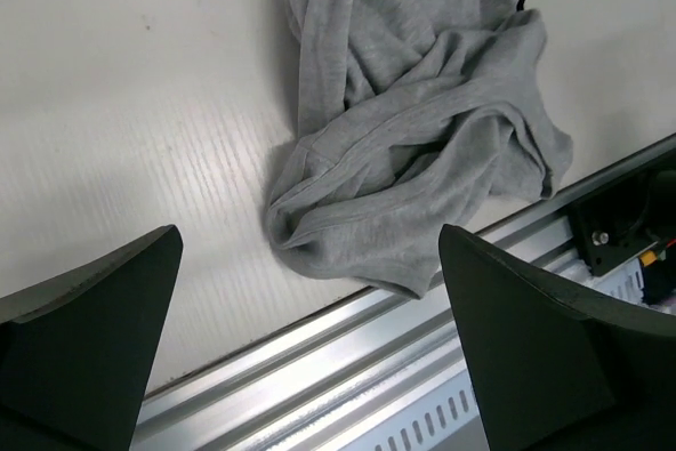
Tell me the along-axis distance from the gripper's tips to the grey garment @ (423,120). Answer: 11.3 centimetres
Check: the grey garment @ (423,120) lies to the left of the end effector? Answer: no
